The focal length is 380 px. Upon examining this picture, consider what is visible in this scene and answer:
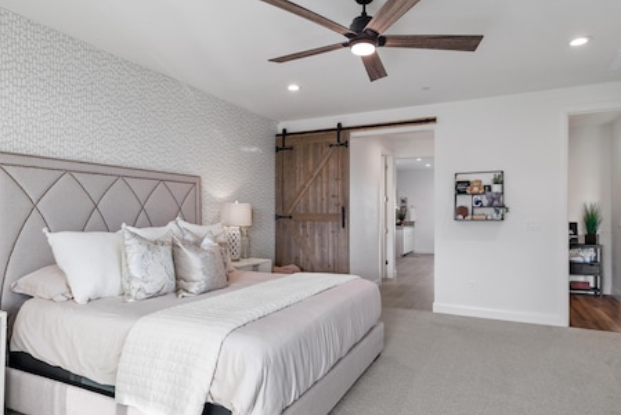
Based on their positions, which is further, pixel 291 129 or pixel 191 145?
pixel 291 129

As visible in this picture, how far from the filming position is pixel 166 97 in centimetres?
397

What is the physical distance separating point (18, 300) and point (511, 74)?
4547 mm

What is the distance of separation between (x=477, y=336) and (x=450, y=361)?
82 cm

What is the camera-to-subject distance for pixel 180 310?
6.92 ft

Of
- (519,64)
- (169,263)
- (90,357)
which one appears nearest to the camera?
(90,357)

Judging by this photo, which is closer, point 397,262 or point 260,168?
point 260,168

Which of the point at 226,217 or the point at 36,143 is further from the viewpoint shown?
the point at 226,217

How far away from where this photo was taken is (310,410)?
78.3 inches

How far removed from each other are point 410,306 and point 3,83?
183 inches

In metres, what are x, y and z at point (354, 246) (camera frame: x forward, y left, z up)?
(5.60, -0.66, -0.58)

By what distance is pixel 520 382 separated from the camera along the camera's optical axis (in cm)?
270

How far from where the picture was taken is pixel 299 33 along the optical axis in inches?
117

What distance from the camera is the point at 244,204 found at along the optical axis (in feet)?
15.5

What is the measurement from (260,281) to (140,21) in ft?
6.94

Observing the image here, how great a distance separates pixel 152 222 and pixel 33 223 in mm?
1003

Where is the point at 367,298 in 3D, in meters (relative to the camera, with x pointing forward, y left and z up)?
(2.95, -0.45, -0.71)

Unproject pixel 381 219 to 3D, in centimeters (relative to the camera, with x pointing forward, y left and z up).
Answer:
(701, -131, -22)

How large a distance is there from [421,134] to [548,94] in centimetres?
207

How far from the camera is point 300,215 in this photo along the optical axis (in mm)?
5667

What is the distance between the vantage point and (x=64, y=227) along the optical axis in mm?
3002

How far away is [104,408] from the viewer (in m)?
2.00

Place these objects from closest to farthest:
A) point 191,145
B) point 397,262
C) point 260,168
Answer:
point 191,145 < point 260,168 < point 397,262
